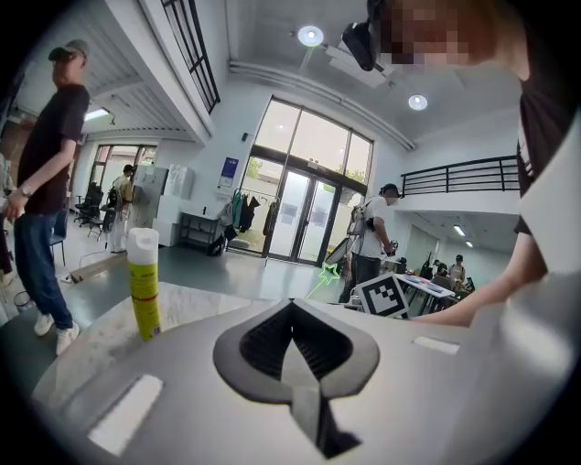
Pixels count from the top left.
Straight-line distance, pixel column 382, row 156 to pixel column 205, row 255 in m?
5.45 m
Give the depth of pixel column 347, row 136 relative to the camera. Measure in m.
3.54 m
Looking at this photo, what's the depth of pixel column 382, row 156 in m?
3.50 m
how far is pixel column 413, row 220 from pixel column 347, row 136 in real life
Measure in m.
3.74 m
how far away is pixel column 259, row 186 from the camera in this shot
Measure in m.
3.18 m
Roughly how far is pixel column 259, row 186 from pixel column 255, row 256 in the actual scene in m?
1.72 m
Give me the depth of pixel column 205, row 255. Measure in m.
2.47 m
